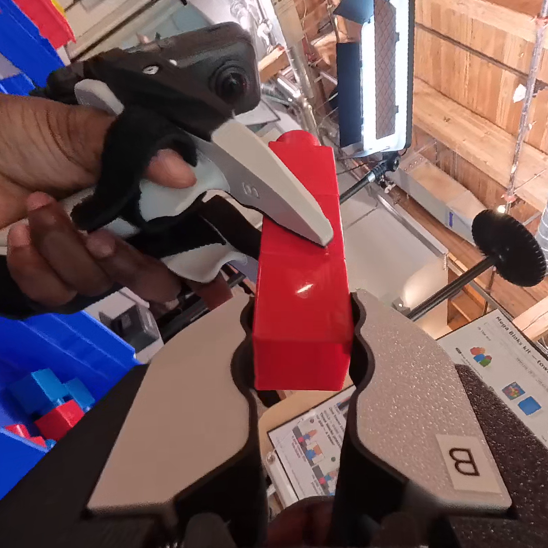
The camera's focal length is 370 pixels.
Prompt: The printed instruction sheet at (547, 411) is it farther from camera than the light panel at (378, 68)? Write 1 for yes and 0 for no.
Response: 0

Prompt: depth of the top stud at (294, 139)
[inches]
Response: about 7.1 inches

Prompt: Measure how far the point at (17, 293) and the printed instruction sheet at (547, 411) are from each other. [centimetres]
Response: about 61.8 centimetres

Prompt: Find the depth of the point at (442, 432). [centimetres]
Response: about 6.9 centimetres

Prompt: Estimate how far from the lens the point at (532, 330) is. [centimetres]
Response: about 243.6 centimetres

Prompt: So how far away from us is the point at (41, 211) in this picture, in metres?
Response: about 0.163 metres

